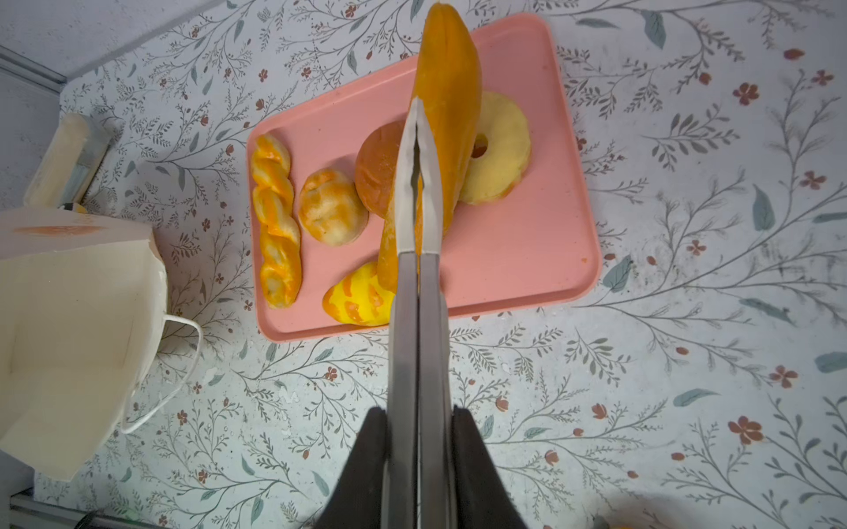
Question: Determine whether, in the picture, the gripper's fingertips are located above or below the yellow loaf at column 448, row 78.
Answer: below

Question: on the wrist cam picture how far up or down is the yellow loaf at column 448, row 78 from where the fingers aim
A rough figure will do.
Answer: up 10 cm

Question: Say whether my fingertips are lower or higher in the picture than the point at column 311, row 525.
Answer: higher

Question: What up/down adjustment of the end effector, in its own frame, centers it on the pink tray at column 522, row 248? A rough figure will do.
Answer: down 3 cm

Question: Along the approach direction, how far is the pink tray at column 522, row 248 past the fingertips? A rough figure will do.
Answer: 19 cm

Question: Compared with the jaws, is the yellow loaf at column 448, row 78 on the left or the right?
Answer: right

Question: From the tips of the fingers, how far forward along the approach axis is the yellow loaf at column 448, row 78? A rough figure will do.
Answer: 15 cm

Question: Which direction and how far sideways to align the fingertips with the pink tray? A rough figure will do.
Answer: right 10 cm

